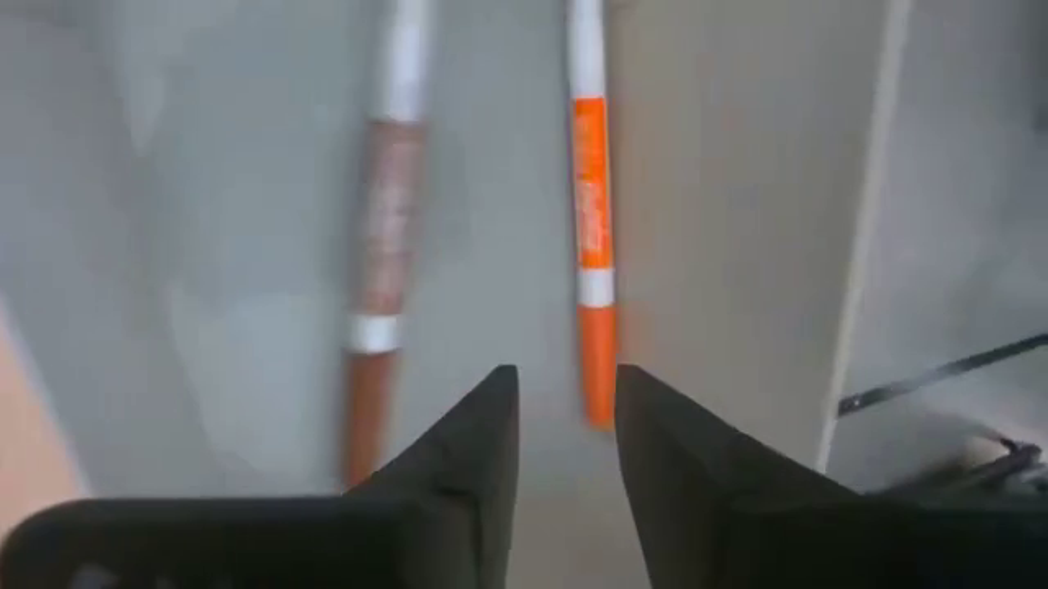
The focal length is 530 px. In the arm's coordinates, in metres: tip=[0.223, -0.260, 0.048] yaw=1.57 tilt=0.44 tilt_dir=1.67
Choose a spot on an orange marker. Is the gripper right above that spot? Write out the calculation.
Orange marker: pixel (598, 342)
Spot straight below the gripper: (473, 305)
Error right in the picture ≈ 0.039 m
Error up in the picture ≈ -0.015 m
Picture right, in the arm's axes = (cos(yaw), sin(yaw)) = (cos(1.57), sin(1.57)) = (0.001, 1.000)
Picture up, in the arm's axes = (-sin(yaw), cos(yaw)) = (-1.000, 0.001)
Move = error right * picture right + error up * picture up = 0.039 * (0.001, 1.000) + (-0.015) * (-1.000, 0.001) = (0.015, 0.039) m
New position = tip + move = (0.223, -0.260) + (0.015, 0.039) = (0.238, -0.221) m
Distance to move = sqrt(0.015^2 + 0.039^2) = 0.042 m
Lined up (within 0.02 m)? 0.042 >= 0.02, so no
